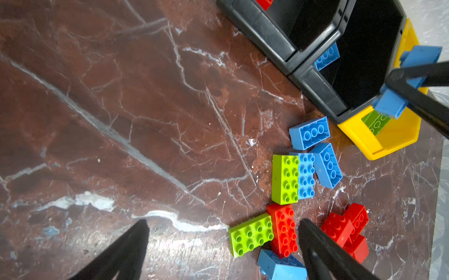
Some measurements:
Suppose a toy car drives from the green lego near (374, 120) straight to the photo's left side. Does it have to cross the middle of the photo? yes
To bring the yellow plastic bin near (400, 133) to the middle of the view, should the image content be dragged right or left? left
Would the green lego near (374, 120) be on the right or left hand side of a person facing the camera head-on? left
